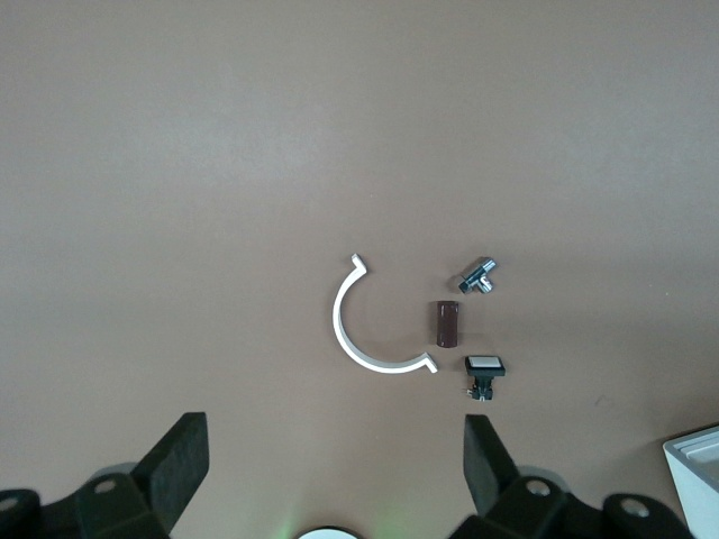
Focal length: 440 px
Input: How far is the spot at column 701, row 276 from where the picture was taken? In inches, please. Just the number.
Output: 23.1
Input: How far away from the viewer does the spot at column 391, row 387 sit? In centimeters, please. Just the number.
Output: 64.2
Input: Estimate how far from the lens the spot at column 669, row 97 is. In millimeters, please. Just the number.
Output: 548
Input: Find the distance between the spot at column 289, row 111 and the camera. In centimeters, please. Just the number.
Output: 57.8
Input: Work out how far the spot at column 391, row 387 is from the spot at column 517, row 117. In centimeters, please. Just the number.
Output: 41.2
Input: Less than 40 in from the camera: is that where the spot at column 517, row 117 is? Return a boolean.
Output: True
